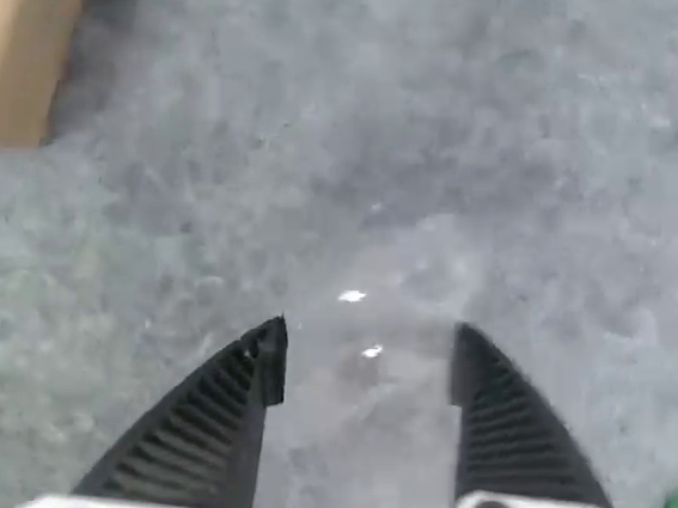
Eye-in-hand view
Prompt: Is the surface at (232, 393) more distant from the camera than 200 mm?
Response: no

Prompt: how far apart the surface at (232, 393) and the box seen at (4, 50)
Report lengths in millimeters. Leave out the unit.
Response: 103

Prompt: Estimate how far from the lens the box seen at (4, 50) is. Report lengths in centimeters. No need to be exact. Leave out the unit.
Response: 13

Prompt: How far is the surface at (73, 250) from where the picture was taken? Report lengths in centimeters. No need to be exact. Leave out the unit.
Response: 19

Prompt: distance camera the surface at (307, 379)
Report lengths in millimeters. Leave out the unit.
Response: 214

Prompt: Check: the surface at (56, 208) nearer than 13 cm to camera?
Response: no

